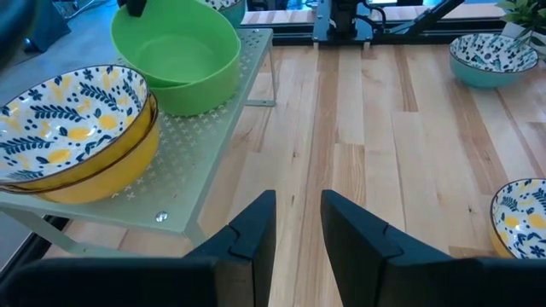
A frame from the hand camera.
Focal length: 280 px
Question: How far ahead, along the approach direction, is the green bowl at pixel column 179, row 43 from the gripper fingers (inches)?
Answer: 9.2 in

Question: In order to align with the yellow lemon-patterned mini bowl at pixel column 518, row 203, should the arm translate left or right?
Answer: right

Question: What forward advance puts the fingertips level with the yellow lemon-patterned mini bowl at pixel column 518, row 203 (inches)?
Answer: 6.6 in

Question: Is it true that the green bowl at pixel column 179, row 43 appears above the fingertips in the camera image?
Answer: yes

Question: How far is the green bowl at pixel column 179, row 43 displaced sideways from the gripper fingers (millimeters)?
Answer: left 117 mm

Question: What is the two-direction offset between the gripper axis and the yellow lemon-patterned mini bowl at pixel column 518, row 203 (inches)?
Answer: right 10.0 in / down 3.7 in

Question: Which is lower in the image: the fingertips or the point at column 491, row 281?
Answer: the point at column 491, row 281

